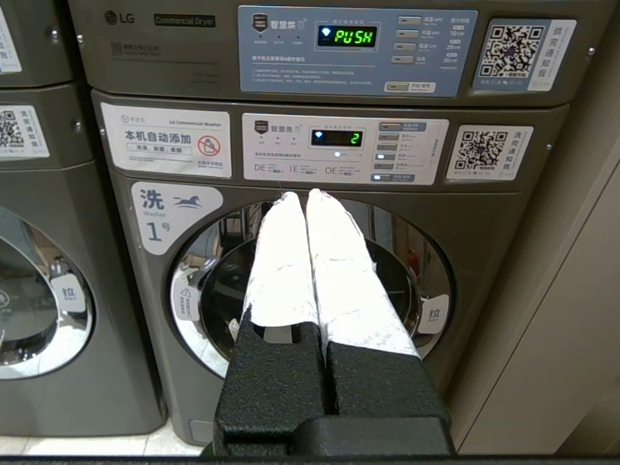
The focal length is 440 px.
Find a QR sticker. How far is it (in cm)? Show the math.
Position in the image: (489, 149)
Endpoints: (453, 152), (523, 153)
Size in the image = √((523 - 453)² + (153 - 152)²) = 70 px
Physical size ≈ 10.5 cm
Distance = focal length × physical size / size in the image = 440 × 10.5 / 70 = 66.0 cm
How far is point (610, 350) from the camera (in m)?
0.83
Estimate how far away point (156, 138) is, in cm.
64.2
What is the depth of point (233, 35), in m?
0.54
